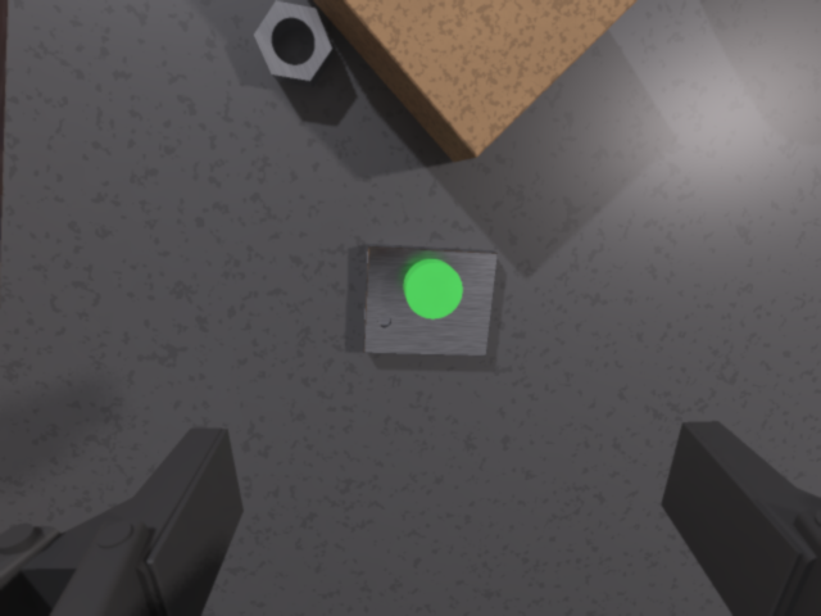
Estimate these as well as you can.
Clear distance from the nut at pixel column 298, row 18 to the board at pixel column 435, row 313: 8.7 cm
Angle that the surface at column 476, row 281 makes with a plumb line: 90°
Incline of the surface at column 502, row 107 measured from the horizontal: 0°
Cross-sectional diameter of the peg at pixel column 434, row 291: 3.1 cm
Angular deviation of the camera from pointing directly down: 16°
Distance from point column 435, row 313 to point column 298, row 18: 16.1 cm
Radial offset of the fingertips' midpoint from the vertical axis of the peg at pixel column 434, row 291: 2.1 cm
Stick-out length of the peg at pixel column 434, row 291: 1.3 cm
